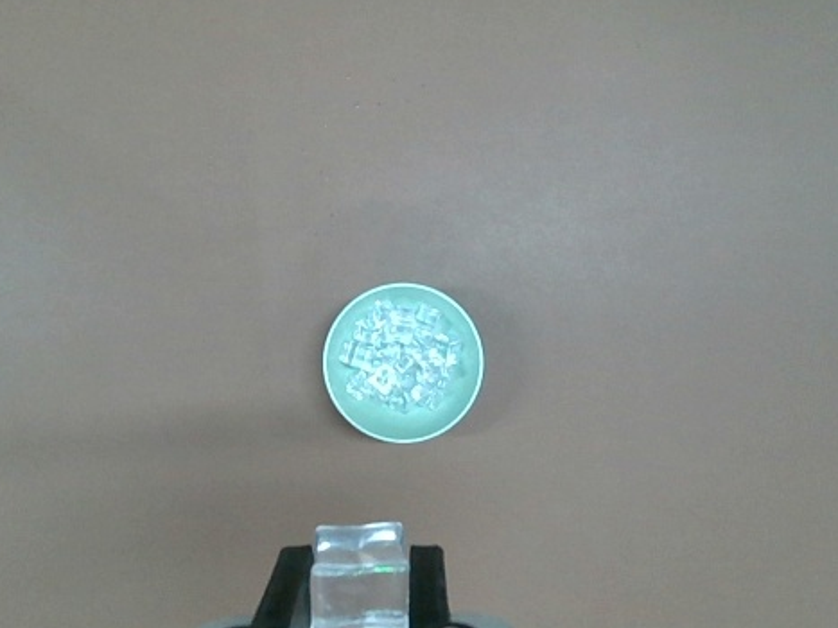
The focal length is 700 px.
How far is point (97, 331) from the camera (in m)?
0.64
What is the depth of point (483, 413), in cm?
63.6
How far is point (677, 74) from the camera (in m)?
0.62
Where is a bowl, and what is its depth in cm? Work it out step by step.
Location: (340, 406)
Opposite edges: (322, 363), (483, 363)
Size in the image = 483 − 322 = 161 px
Actual size ≈ 13.8 cm
Distance from the camera = focal length × actual size / size in the image = 700 × 13.8 / 161 = 60.0 cm
